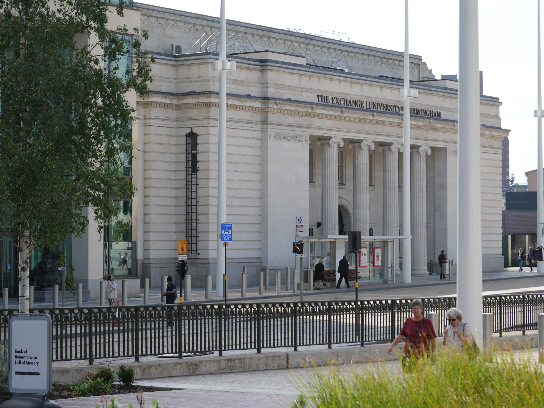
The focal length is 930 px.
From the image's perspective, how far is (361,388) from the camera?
21.0 feet

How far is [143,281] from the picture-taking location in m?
44.4

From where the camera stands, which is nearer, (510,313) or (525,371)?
(525,371)

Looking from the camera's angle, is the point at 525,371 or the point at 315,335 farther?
the point at 315,335

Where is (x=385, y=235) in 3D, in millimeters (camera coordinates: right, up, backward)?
(6969, -1955, -57154)

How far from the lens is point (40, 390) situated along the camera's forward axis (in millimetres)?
12487

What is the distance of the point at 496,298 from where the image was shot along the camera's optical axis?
22699 mm

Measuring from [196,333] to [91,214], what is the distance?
2308 cm

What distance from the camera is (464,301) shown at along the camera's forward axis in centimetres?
1437

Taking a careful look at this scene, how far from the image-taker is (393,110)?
60220mm

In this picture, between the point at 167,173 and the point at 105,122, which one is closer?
the point at 105,122

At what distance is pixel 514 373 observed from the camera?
6517 mm

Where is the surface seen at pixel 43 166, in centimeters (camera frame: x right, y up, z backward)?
(-400, 67, -1657)

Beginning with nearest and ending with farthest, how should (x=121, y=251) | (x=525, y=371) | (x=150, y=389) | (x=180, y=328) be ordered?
(x=525, y=371)
(x=150, y=389)
(x=180, y=328)
(x=121, y=251)

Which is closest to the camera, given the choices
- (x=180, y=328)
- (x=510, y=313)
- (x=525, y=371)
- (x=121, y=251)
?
(x=525, y=371)

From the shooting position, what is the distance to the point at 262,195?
2113 inches

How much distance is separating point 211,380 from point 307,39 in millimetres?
50738

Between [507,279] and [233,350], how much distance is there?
38639mm

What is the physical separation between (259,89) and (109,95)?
36.8 metres

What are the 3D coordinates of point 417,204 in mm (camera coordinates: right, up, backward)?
(9785, -44, -62279)

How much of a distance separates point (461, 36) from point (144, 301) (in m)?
23.7

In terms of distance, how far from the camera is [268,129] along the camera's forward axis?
175 ft

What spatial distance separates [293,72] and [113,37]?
3812cm
